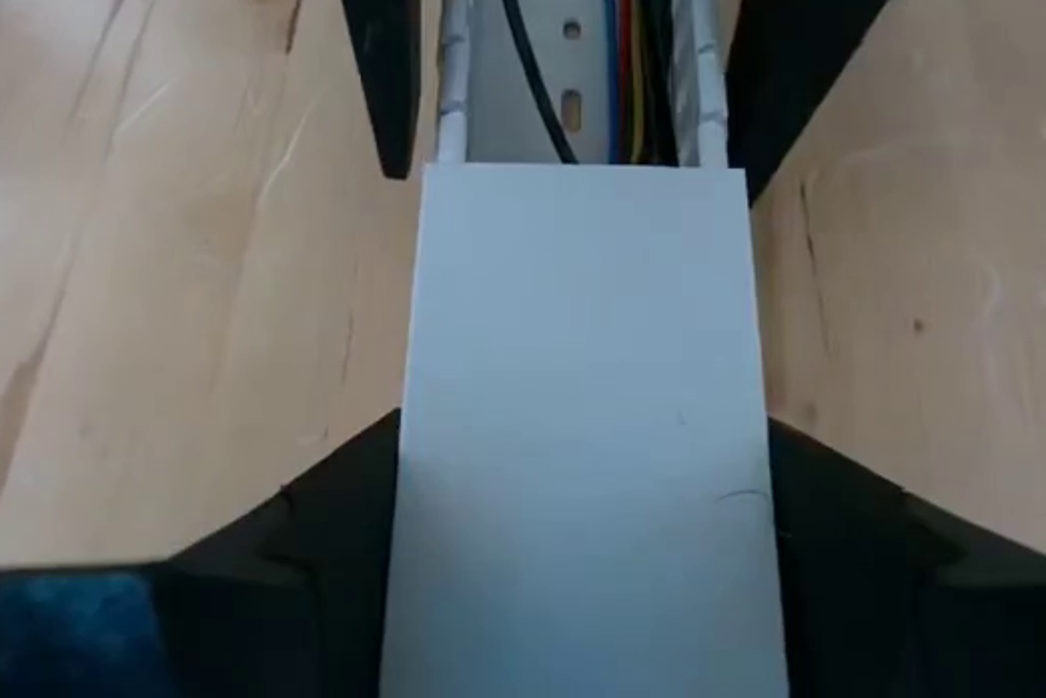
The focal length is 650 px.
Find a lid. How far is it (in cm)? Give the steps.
Position in the image: (570, 378)
Opposite edges: (401, 430), (766, 430)
Size in the image = 766 - 401 = 365 px
True size ≈ 4.8 cm
Distance = focal length · true size / size in the image = 650 · 4.8 / 365 = 8.5 cm
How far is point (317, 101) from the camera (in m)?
0.17
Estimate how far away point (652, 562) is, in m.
0.08
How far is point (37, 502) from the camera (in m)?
0.14
